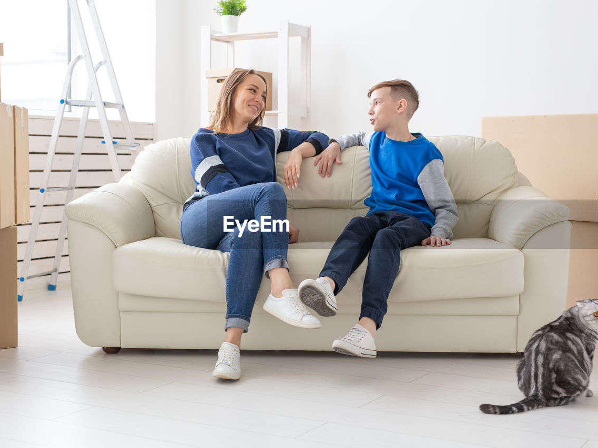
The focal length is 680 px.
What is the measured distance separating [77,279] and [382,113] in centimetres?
125

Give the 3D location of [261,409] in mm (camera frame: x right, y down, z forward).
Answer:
(-99, 487, 1776)

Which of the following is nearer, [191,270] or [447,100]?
[191,270]

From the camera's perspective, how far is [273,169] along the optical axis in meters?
2.61

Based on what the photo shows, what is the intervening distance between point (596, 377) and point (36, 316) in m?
2.26

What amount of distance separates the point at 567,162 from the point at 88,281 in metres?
1.98

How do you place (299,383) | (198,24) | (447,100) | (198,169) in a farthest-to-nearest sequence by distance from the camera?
(198,24)
(447,100)
(198,169)
(299,383)

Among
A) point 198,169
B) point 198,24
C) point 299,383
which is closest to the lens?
point 299,383

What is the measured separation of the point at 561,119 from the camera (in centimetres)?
286

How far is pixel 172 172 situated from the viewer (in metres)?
2.67

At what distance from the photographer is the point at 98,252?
89.6 inches

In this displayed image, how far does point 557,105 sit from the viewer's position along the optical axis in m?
3.42

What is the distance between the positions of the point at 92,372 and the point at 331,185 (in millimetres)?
1146

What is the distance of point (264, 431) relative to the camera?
1622 millimetres

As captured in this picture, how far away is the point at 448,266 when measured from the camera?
84.7 inches

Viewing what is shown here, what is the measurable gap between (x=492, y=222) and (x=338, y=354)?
2.58 feet

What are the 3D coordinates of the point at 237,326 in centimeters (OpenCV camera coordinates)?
(-18, 31, 205)

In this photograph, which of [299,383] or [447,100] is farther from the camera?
[447,100]

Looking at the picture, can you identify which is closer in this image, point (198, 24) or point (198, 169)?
point (198, 169)

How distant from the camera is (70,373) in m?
2.13

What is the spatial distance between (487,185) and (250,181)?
935 millimetres

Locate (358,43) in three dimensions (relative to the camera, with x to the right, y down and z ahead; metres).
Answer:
(0.35, -1.06, 3.97)

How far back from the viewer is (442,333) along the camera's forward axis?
2230 millimetres
